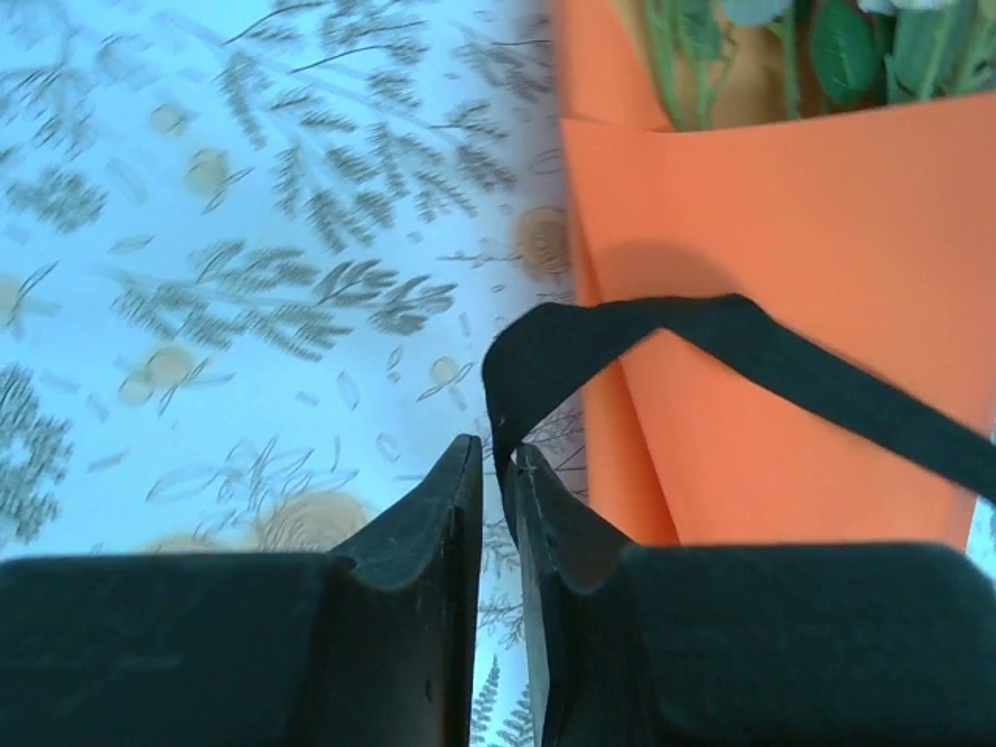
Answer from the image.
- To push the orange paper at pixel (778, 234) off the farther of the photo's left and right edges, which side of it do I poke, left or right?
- right
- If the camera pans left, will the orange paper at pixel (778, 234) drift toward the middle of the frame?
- no
